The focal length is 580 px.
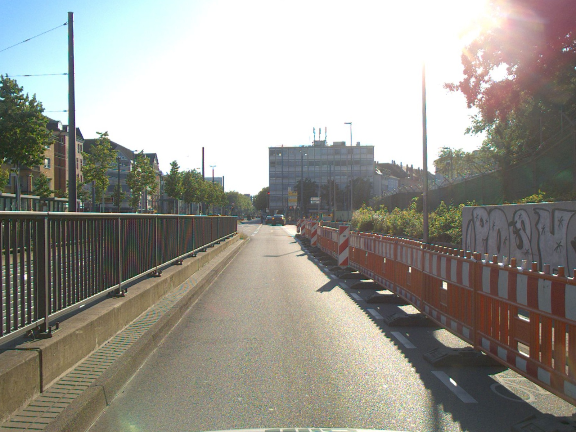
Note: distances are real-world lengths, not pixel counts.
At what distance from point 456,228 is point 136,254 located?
32.7 ft

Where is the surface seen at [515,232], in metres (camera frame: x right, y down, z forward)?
(4.65, 0.33, 11.94)

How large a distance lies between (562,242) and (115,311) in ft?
24.7

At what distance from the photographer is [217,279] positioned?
13.8 meters

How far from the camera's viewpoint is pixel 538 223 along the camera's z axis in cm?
1099

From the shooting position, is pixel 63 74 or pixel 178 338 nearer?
pixel 178 338

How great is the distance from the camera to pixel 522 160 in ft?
54.6

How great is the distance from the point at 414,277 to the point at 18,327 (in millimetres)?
6368

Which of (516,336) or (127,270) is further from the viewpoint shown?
(127,270)

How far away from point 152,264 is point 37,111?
11921 mm

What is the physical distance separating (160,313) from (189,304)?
144cm

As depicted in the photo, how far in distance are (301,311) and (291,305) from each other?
0.56 metres

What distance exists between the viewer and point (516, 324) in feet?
17.8

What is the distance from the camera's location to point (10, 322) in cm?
429

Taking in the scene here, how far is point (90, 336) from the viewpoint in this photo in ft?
18.0

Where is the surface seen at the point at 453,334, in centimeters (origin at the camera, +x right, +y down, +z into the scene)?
(214, 147, 756)

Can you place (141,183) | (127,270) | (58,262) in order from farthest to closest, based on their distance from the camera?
1. (141,183)
2. (127,270)
3. (58,262)

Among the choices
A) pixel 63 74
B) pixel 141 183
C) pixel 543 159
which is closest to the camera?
pixel 543 159

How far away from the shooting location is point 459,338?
7287mm

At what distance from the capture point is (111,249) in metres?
7.05

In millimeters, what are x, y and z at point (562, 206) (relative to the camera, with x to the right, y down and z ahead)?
(4686, -151, 9983)

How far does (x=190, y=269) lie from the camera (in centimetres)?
1254

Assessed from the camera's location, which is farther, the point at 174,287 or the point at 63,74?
the point at 63,74
